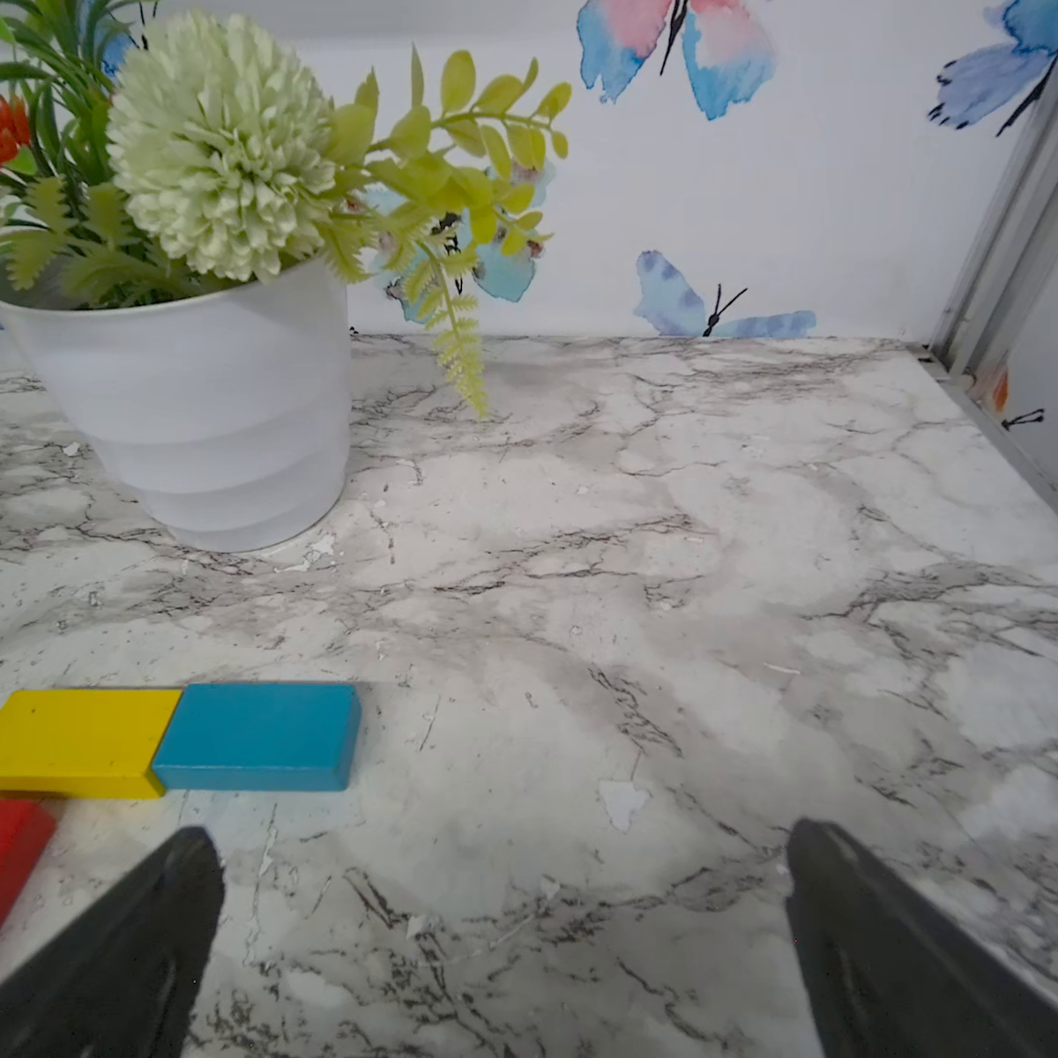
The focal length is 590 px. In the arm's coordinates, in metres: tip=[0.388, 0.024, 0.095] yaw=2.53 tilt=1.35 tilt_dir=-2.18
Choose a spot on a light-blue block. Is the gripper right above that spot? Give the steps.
Light-blue block: at (254, 736)
Spot straight below the gripper: (497, 1025)
Gap right in the image ≈ -0.078 m
Gap up in the image ≈ 0.066 m
Image right, in the arm's axes = (cos(yaw), sin(yaw)) = (cos(2.53), sin(2.53)) = (-0.819, 0.574)
Image up, in the arm's axes = (-sin(yaw), cos(yaw)) = (-0.574, -0.819)
Move = gap right × image right + gap up × image up = -0.078 × (-0.819, 0.574) + 0.066 × (-0.574, -0.819) = (0.026, -0.099) m
Target = tip + move = (0.388, 0.024) + (0.026, -0.099) = (0.414, -0.075) m
Distance to move = √(0.026² + (-0.099)²) = 0.102 m
Lined up (within 0.02 m)? 0.102 ≥ 0.02, so no
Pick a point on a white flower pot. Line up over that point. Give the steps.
White flower pot: at (201, 391)
Spot straight below the gripper: (497, 1025)
Gap right in the image ≈ -0.102 m
Gap up in the image ≈ 0.144 m
Image right, in the arm's axes = (cos(yaw), sin(yaw)) = (cos(2.53), sin(2.53)) = (-0.819, 0.574)
Image up, in the arm's axes = (-sin(yaw), cos(yaw)) = (-0.574, -0.819)
Move = gap right × image right + gap up × image up = -0.102 × (-0.819, 0.574) + 0.144 × (-0.574, -0.819) = (0.001, -0.176) m
Target = tip + move = (0.388, 0.024) + (0.001, -0.176) = (0.389, -0.152) m
Distance to move = √(0.001² + (-0.176)²) = 0.176 m
Lined up before moving (within 0.02 m)? 0.176 ≥ 0.02, so no
